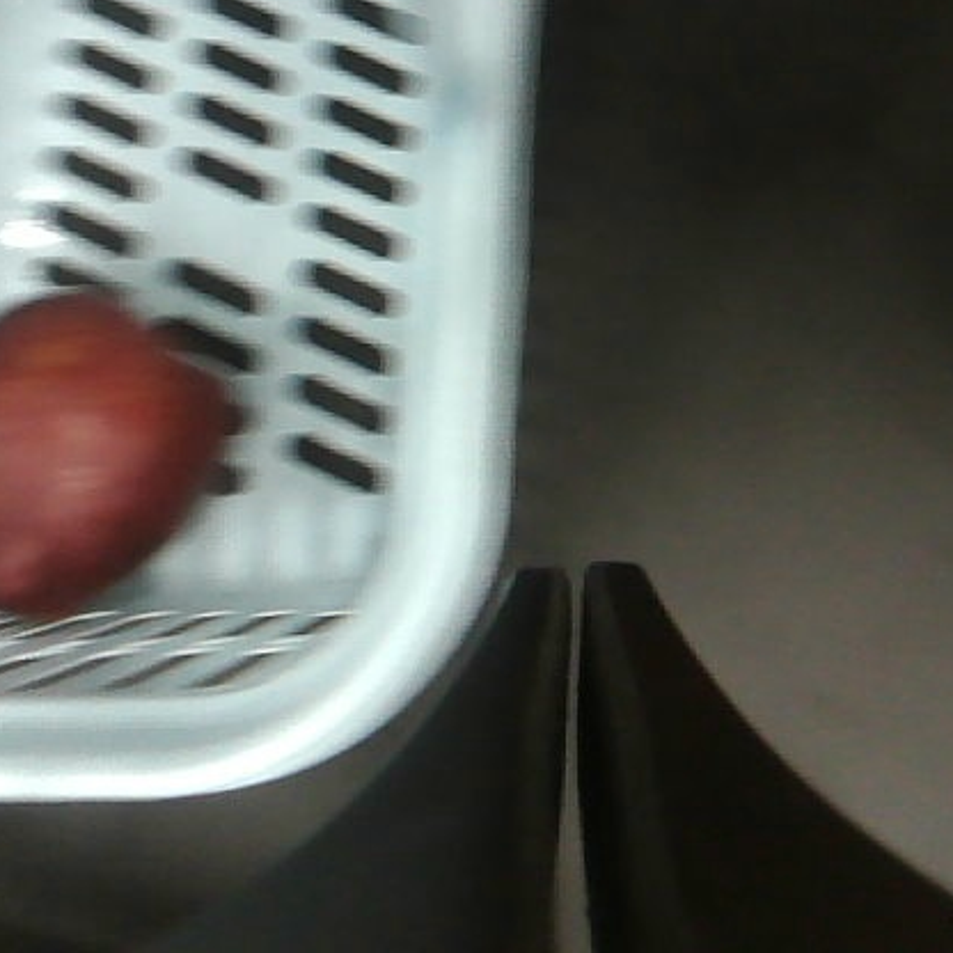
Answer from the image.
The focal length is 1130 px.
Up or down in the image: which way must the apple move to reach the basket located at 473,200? Up.
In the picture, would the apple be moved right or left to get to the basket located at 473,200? Right.
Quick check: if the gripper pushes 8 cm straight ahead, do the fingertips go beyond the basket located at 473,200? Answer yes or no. No.
